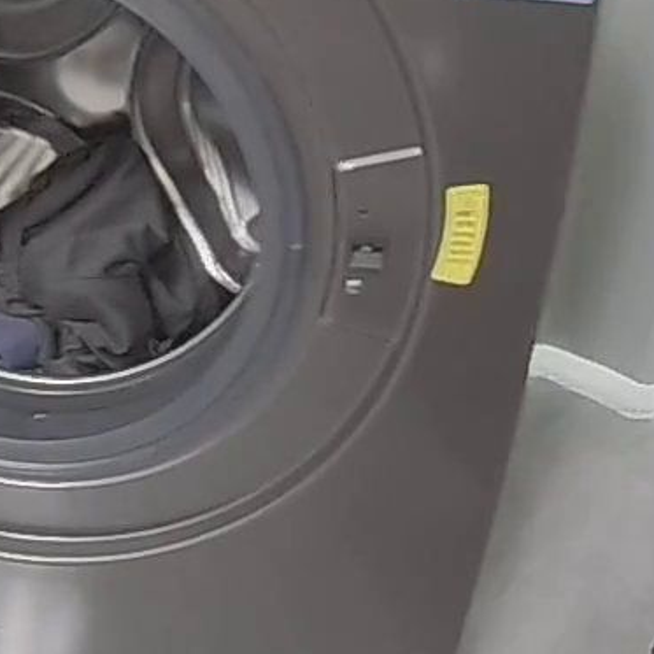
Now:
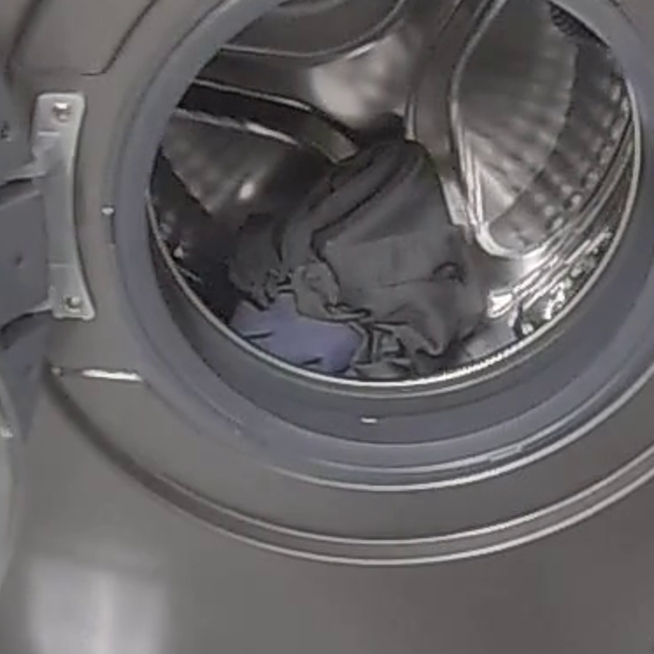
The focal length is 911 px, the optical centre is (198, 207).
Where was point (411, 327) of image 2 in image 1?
[91, 323]
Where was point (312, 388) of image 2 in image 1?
out of view
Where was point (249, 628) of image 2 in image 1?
out of view
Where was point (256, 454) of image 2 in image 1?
out of view
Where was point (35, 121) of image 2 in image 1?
out of view
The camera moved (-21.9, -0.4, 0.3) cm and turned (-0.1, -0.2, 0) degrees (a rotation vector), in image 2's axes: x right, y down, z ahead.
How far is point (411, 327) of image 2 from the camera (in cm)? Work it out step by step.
Match in image 1: (91, 323)
Lens distortion: small
With the camera's turn undone = (91, 323) rotated by (0.1, 0.2, 0) degrees = (94, 321)
Shift in x = 94 − 411 = -317 px
Pixels from centre = 94 − 198 = -104 px
Depth = (focal length × move right − pixels from centre × move ahead) / shift = (911 × (-21.9) − (-104) × 0.3) / (-317) = (-19950.9 − (-31.2)) / (-317) = -19919.7 / (-317) = 62.8 cm
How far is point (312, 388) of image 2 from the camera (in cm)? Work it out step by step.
Match in image 1: out of view, so can't triangulate
Estimated depth ≈ 59.6 cm
